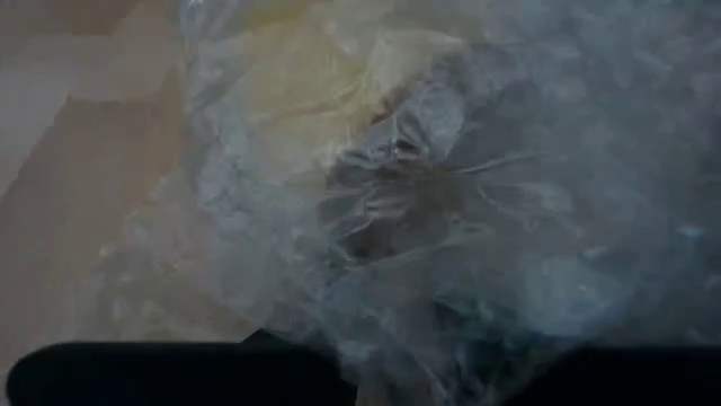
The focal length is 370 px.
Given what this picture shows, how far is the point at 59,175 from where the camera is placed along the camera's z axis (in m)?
0.174

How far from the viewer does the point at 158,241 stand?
0.163m

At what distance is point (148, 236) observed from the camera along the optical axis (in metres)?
0.163

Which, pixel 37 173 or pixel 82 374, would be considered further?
pixel 37 173

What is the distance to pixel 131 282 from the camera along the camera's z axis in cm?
14.9

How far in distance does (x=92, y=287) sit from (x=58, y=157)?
8.2cm

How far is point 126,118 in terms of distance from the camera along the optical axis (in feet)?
0.673

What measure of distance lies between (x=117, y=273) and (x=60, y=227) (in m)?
0.036

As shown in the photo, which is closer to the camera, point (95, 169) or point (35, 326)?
point (35, 326)

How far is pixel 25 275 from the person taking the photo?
14.1 cm

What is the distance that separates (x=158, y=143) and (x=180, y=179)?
0.099 ft

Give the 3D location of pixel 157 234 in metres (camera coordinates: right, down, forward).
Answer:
(-0.092, 0.013, 0.165)

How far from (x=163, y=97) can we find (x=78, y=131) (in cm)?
4.9

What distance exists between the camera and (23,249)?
0.148 m

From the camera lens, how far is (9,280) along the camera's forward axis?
14.0 cm

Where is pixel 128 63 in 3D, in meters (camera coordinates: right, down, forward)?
(-0.151, -0.092, 0.236)

